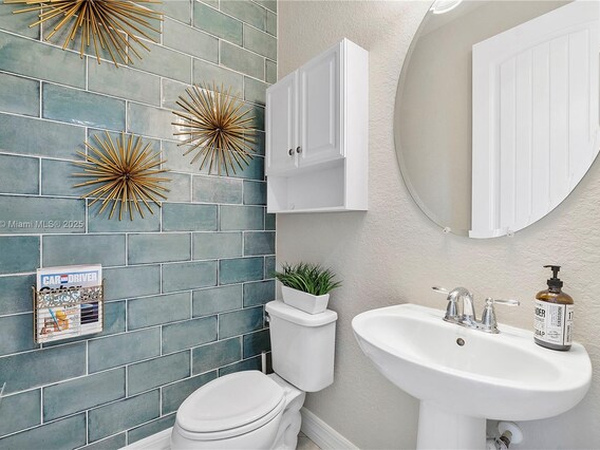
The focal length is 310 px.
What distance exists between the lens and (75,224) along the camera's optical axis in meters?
1.27

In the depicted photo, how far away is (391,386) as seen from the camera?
51.9 inches

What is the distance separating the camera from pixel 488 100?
3.49 feet

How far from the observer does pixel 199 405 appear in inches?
49.0

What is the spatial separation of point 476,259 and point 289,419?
1.15 metres

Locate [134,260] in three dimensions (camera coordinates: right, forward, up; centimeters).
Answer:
(-77, 142, -16)

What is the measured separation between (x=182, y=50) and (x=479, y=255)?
5.29ft

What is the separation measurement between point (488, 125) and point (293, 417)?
4.99 feet

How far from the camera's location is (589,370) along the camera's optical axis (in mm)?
749

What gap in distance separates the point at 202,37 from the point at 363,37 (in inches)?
32.8

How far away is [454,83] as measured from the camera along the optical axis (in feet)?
3.76

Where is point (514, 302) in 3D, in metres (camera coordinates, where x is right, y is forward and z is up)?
(0.61, 0.92, -0.22)

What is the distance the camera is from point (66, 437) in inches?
49.1

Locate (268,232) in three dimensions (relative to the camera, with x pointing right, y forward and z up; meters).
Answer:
(-0.20, 1.92, -0.05)

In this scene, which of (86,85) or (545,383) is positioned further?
(86,85)

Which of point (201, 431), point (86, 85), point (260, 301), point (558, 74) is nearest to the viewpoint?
point (558, 74)

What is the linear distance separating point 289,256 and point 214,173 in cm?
63

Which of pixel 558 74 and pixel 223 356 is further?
pixel 223 356

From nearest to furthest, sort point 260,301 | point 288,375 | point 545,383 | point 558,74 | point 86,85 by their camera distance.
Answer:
point 545,383 → point 558,74 → point 86,85 → point 288,375 → point 260,301

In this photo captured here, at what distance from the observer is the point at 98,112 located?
52.0 inches

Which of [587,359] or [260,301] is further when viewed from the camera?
[260,301]

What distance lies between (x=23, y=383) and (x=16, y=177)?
0.79 metres

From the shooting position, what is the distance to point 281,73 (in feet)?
6.33
